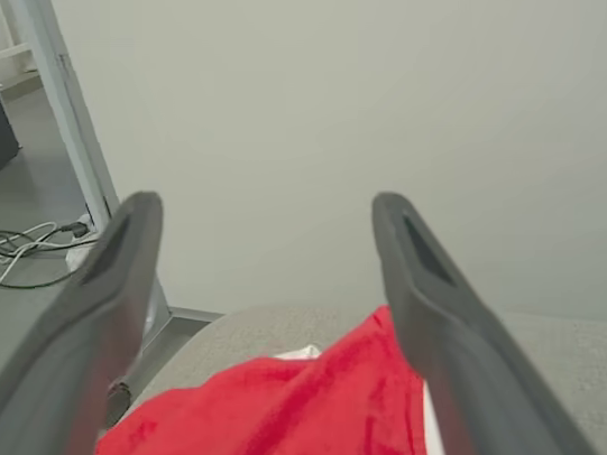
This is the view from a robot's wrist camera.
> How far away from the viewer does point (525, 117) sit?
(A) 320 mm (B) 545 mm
B
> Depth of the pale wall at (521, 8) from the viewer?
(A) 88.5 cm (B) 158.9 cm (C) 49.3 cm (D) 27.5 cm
C
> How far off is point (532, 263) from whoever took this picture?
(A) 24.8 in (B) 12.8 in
A
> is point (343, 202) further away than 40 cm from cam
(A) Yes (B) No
A
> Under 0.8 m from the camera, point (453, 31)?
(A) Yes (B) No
A
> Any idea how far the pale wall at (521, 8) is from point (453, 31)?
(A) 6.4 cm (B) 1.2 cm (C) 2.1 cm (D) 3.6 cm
A
